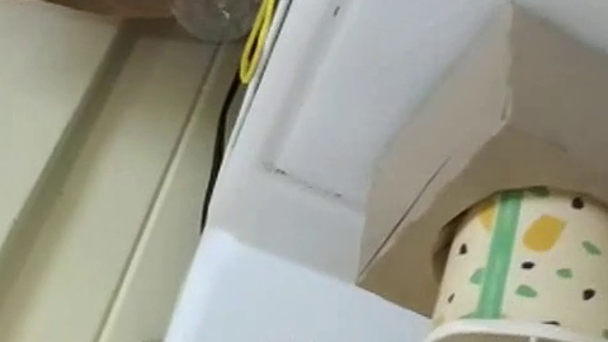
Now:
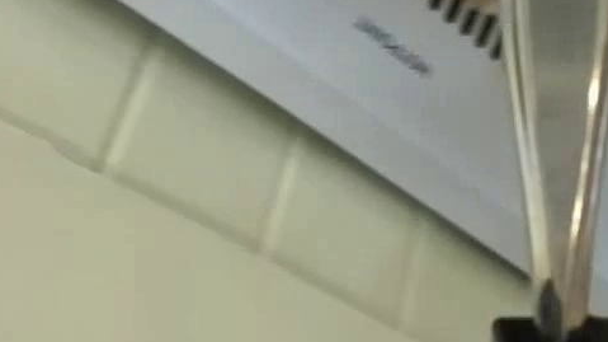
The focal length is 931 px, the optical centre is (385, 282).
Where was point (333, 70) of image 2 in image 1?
out of view
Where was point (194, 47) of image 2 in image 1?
out of view
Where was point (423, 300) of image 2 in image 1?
out of view
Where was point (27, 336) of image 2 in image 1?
out of view
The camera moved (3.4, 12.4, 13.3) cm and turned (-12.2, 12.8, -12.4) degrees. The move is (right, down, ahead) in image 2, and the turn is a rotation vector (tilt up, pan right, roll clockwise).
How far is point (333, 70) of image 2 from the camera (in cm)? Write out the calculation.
In image 1: out of view, so can't triangulate
Estimated depth ~ 42.5 cm
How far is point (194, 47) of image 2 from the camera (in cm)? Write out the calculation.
In image 1: out of view, so can't triangulate
Estimated depth ~ 41.6 cm
